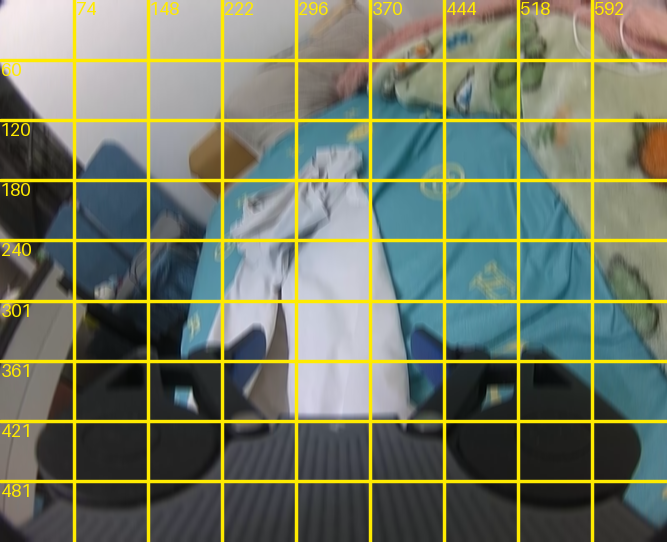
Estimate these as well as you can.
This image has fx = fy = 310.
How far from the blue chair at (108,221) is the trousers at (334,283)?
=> 133.7 cm
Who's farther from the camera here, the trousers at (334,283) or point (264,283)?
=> point (264,283)
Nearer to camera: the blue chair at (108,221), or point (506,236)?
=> point (506,236)
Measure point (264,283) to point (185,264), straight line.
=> 73.7 cm
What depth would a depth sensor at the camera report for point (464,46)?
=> 45.0 cm
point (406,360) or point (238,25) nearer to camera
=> point (406,360)
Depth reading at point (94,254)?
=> 118.6 cm
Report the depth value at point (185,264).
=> 102.1 cm
